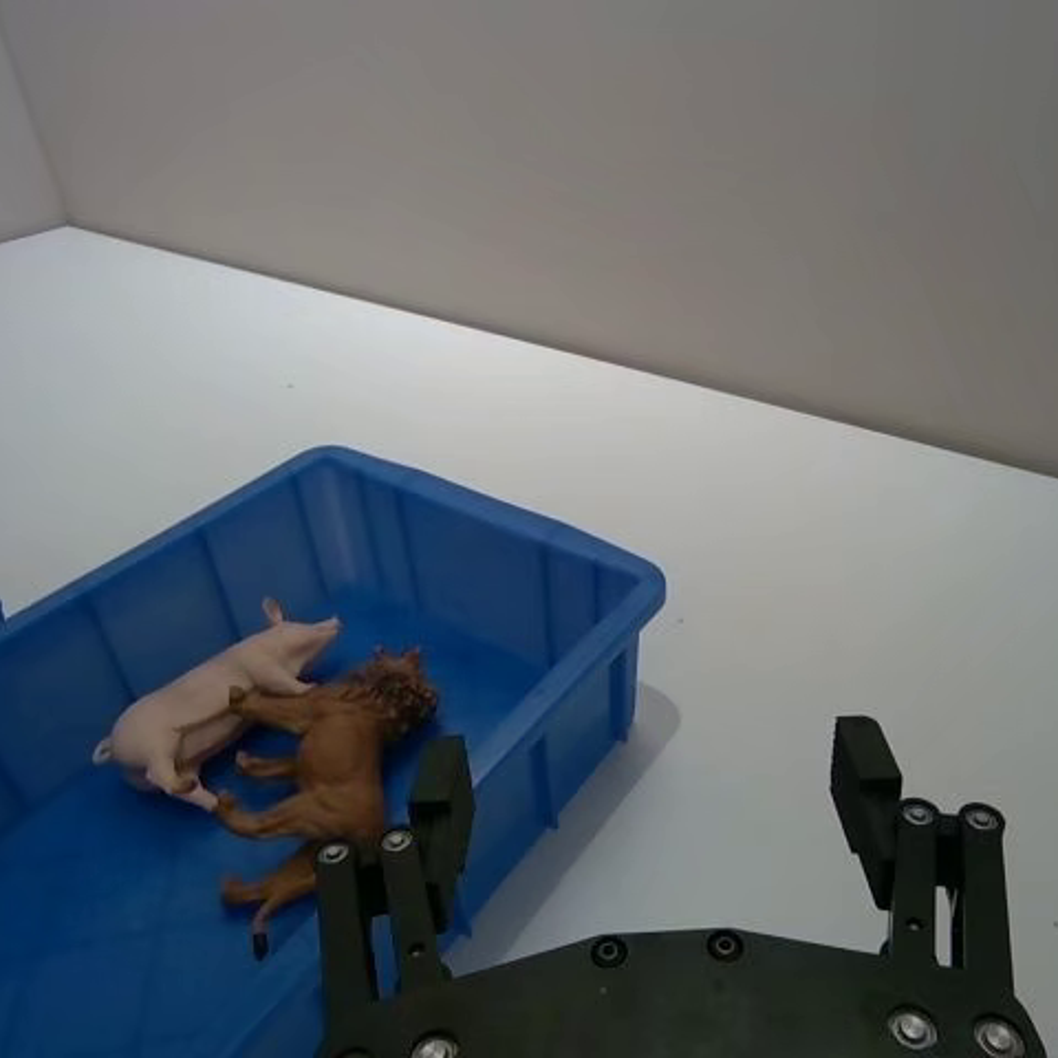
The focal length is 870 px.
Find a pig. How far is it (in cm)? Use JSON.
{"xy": [173, 728], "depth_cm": 29.9}
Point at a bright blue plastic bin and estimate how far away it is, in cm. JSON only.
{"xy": [80, 931], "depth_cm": 27.2}
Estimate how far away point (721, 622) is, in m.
0.400
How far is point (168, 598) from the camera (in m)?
0.328
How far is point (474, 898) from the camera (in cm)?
27.6
